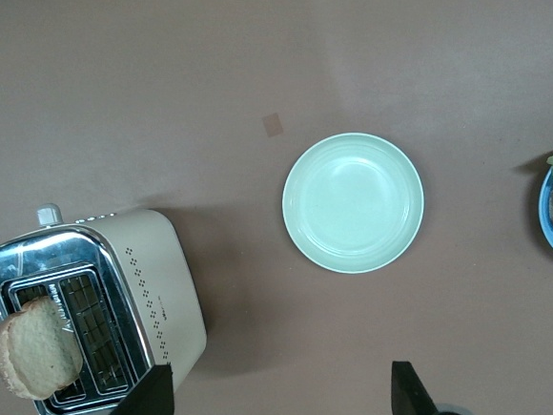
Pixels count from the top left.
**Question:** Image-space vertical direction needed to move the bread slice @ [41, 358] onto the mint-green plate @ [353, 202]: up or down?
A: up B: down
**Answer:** A

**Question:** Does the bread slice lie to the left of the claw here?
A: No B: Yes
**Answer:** B

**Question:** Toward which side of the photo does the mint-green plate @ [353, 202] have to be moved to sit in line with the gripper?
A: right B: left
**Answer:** B

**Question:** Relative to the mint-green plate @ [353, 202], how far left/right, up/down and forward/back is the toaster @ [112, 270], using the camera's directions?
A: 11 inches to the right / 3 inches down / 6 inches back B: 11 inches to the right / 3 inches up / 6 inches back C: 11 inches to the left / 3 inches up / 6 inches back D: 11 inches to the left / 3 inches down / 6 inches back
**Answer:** D

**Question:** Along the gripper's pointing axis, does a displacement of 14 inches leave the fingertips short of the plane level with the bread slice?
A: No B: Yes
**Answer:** A

